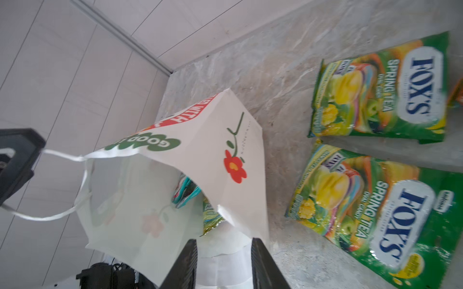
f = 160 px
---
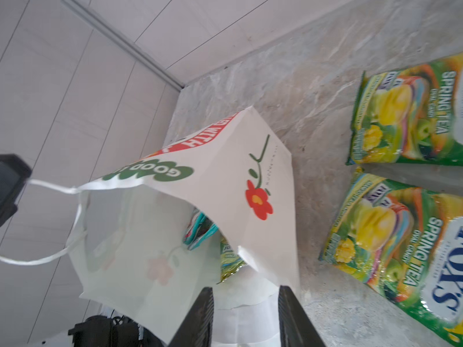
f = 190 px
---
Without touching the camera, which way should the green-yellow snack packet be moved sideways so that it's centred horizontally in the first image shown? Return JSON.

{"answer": "left"}

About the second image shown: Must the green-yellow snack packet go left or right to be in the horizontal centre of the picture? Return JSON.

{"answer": "left"}

